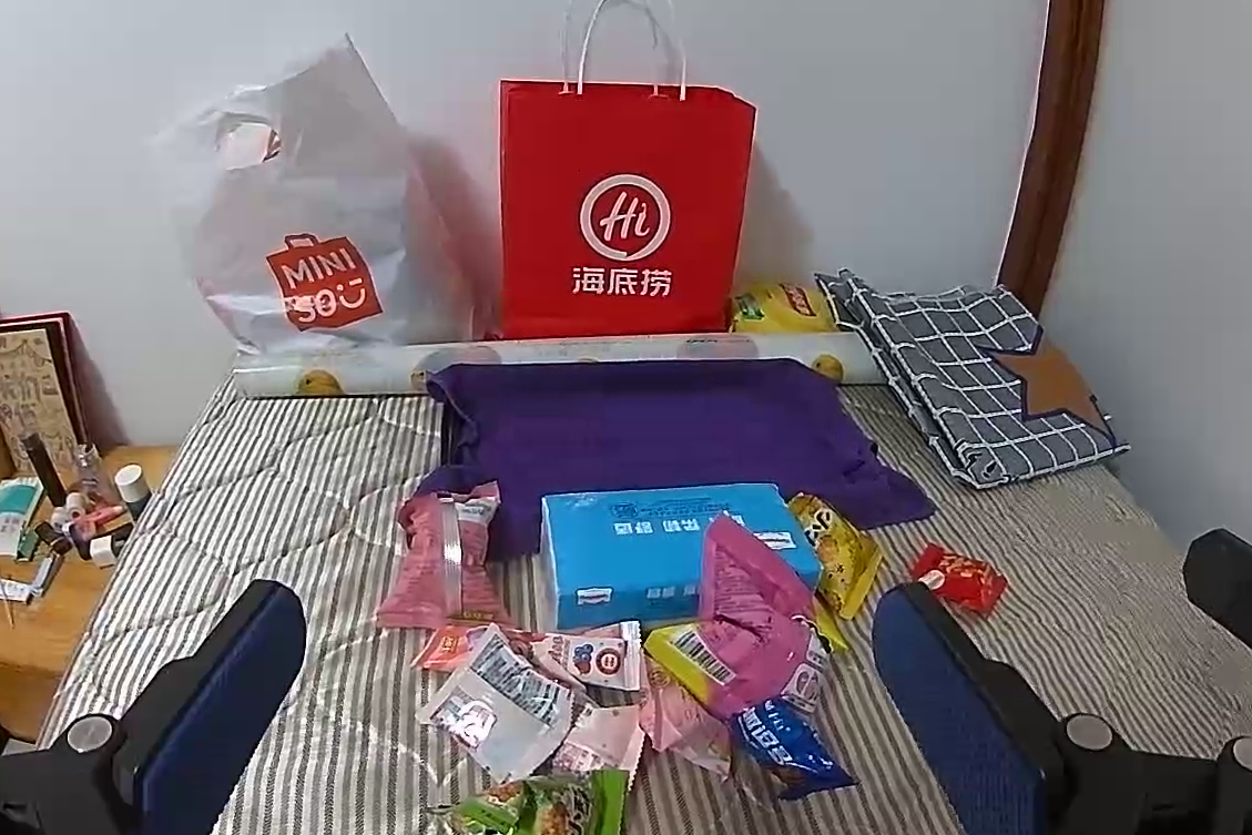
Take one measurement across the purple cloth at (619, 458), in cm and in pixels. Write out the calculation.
Actual span ≈ 33.5 cm
Opposite edges: (445, 461), (874, 454)
Span in the image = √((874 - 445)² + (461 - 454)²) = 429 px
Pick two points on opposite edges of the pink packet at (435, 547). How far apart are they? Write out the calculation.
Actual span ≈ 7.6 cm
Opposite edges: (431, 495), (442, 623)
Span in the image = √((442 - 431)² + (623 - 495)²) = 128 px
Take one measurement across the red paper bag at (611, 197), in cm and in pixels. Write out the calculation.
Actual span ≈ 22.7 cm
Opposite edges: (501, 197), (744, 197)
Span in the image = 744 - 501 = 243 px
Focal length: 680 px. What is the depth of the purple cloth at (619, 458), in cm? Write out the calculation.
Distance from the camera = focal length · actual span / span in the image = 680 · 33.5 / 429 = 53.1 cm
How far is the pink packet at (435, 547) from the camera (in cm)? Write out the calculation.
Distance from the camera = focal length · actual span / span in the image = 680 · 7.6 / 128 = 40.4 cm
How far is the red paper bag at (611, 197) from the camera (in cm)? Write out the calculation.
Distance from the camera = focal length · actual span / span in the image = 680 · 22.7 / 243 = 63.5 cm
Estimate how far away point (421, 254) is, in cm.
59.6
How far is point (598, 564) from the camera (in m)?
0.363
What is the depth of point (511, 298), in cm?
65.6
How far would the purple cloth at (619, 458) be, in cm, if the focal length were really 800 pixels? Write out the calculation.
Distance from the camera = focal length · actual span / span in the image = 800 · 33.5 / 429 = 62.5 cm
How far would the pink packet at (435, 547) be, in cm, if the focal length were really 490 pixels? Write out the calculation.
Distance from the camera = focal length · actual span / span in the image = 490 · 7.6 / 128 = 29.1 cm
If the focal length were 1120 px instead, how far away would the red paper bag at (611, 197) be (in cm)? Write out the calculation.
Distance from the camera = focal length · actual span / span in the image = 1120 · 22.7 / 243 = 104.6 cm
